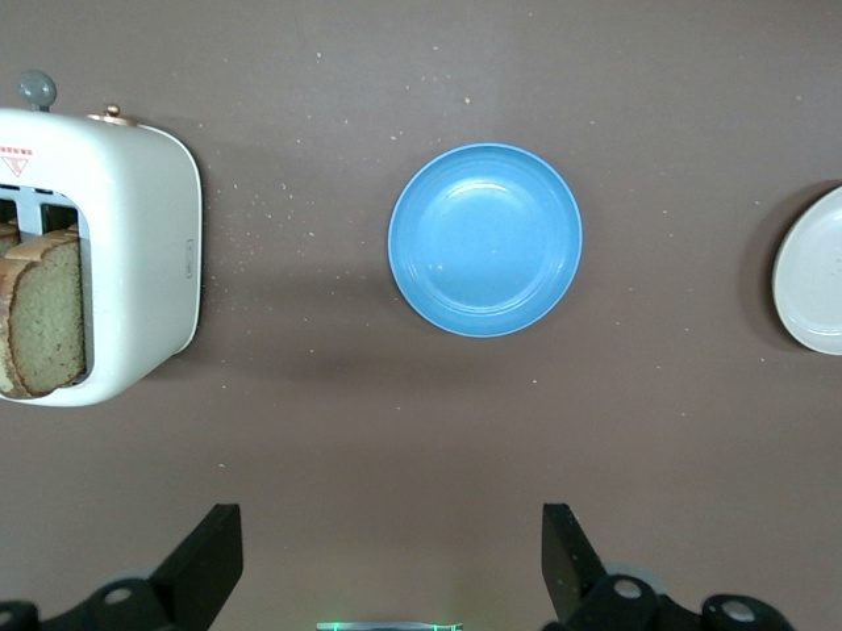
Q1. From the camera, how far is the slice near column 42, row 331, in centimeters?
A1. 34.5 centimeters.

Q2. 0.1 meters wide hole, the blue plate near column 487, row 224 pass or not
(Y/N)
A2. N.

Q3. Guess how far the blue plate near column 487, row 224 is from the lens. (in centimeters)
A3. 53.2 centimeters.

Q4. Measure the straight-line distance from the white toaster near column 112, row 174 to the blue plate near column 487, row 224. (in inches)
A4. 13.2 inches.

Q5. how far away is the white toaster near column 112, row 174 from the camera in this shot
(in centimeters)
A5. 36.2 centimeters.

